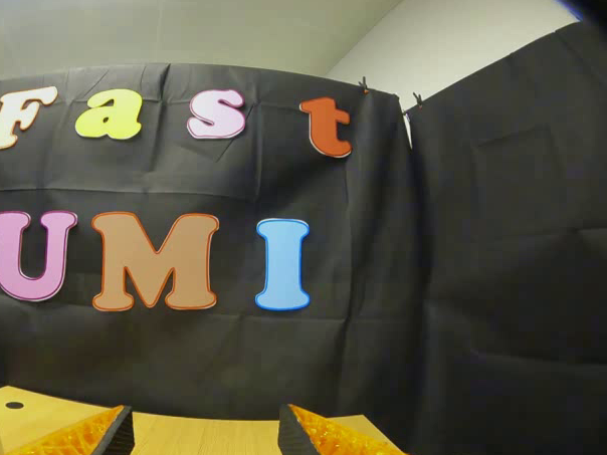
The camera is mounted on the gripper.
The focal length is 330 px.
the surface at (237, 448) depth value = 0.603 meters
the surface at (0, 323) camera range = 0.637 meters
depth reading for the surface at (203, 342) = 0.843 meters
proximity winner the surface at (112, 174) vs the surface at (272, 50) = the surface at (112, 174)
